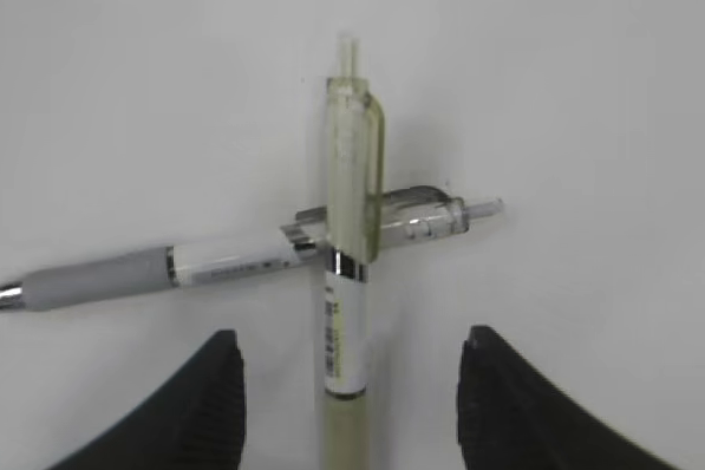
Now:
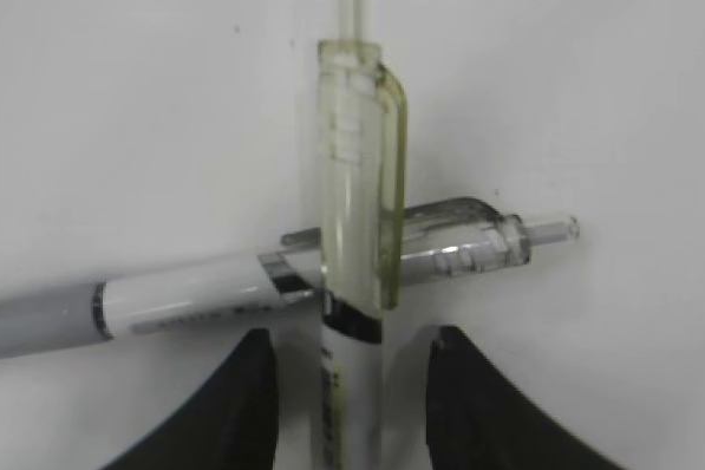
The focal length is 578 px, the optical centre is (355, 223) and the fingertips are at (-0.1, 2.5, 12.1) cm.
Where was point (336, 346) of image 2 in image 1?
[336, 284]
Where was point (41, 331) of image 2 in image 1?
[131, 279]
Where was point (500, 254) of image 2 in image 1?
[448, 224]
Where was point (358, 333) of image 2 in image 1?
[351, 275]
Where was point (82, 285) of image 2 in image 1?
[153, 250]
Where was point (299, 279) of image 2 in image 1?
[310, 241]
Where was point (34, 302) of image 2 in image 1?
[124, 260]
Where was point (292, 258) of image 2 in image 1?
[305, 227]
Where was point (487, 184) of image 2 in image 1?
[442, 174]
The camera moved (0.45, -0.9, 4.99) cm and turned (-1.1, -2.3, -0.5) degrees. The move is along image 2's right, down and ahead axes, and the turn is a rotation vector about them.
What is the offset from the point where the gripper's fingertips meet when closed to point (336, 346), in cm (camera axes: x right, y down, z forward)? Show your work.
Same point in image 1: (336, 284)
Lens distortion: small
Corrected for the turn = (336, 284) rotated by (1.1, 2.3, 0.5) degrees = (359, 273)
Disparity in y = 273 - 346 = -73 px
Pixels from centre = 273 - 223 = 50 px
Depth = (focal length · move down - pixels from centre · move ahead) / disparity = (578 · (-0.9) - 50 · 4.99) / (-73) = (-520.2 - 249.5) / (-73) = -769.7 / (-73) = 10.5 cm
Right of the camera = (x - centre x) · depth / focal length = (336 - 355) · 10.5 / 578 = -0.3 cm
Down from the camera = (y - centre y) · depth / focal length = (346 - 223) · 10.5 / 578 = 2.2 cm
From the fingertips = (right, down, depth) - fingertips = (-0.3, 2.2, 10.5) - (-0.1, 2.5, 12.1) = (-0.2, -0.3, -1.6) cm
Would the fingertips close on that exact spot? yes
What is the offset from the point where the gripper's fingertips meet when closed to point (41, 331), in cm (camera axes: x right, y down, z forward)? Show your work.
Same point in image 1: (131, 279)
Lens distortion: small
Corrected for the turn = (131, 279) rotated by (1.1, 2.3, 0.5) degrees = (157, 265)
Disparity in x = 157 - 41 = 116 px
Pixels from centre = 157 - 355 = -198 px
Depth = (focal length · move right - pixels from centre · move ahead) / disparity = (578 · 0.45 - (-198) · 4.99) / 116 = (260.1 - (-988.02)) / 116 = 1248.12 / 116 = 10.8 cm
Right of the camera = (x - centre x) · depth / focal length = (41 - 355) · 10.8 / 578 = -5.9 cm
Down from the camera = (y - centre y) · depth / focal length = (331 - 223) · 10.8 / 578 = 2.0 cm
From the fingertips = (right, down, depth) - fingertips = (-5.9, 2.0, 10.8) - (-0.1, 2.5, 12.1) = (-5.8, -0.5, -1.3) cm
Would the fingertips close on that exact spot? no
